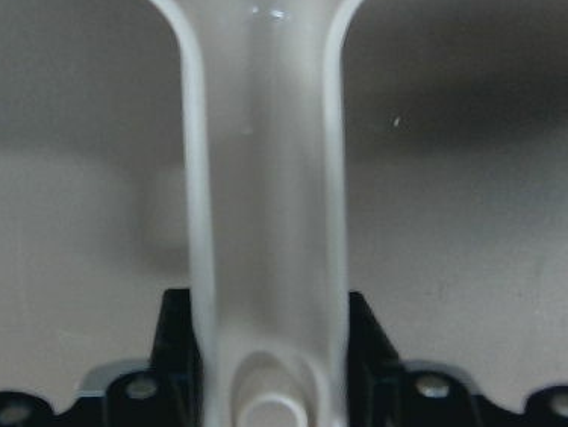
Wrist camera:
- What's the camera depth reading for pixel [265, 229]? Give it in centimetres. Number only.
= 15.1
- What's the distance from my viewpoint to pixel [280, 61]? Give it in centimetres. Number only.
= 14.4
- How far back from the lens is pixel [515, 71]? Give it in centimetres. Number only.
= 21.6
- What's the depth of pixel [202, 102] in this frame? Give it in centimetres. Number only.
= 13.8
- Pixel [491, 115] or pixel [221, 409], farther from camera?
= pixel [491, 115]
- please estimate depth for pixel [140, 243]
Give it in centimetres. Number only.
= 22.6
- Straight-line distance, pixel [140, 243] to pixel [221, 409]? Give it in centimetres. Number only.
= 9.5
